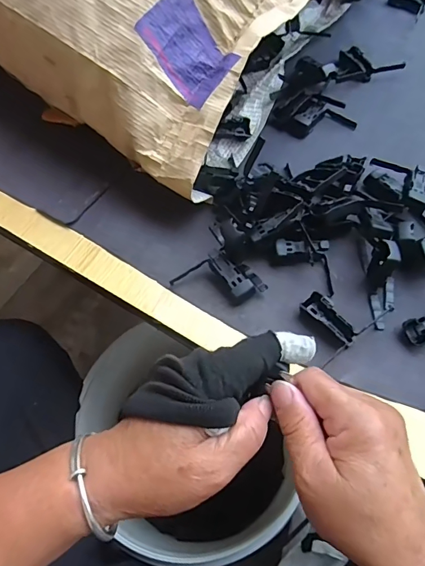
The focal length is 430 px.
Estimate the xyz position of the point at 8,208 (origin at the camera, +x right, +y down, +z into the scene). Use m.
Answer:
(-0.196, -0.071, 0.410)

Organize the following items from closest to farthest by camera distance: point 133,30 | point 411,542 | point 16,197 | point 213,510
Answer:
point 411,542 < point 133,30 < point 16,197 < point 213,510

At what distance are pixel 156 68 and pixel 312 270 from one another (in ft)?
0.68

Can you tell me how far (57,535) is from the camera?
0.749ft

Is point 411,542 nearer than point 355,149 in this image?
Yes

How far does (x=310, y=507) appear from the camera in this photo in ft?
0.74

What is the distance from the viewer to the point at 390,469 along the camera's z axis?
21.5 centimetres

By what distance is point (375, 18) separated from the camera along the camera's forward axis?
1.748 feet

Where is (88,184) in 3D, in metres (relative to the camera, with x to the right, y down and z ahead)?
(-0.120, -0.096, 0.414)

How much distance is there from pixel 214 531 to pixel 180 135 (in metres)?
0.49

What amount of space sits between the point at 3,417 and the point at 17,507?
0.684 ft

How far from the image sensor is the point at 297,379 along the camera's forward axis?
0.25 meters

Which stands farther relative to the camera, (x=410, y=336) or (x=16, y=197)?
(x=16, y=197)

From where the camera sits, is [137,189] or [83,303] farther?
[83,303]

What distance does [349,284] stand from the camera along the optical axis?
0.36 metres

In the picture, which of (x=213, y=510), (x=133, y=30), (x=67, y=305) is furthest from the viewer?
(x=67, y=305)

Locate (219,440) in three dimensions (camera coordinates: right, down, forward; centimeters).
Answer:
(0.4, 8.6, 23.3)

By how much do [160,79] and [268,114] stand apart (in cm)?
15.8

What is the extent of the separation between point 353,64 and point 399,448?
425 millimetres

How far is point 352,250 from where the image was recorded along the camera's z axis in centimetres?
37.8

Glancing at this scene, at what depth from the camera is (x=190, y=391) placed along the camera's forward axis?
0.750 ft

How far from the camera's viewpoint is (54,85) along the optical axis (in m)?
0.38

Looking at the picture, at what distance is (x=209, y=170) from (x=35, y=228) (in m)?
0.17
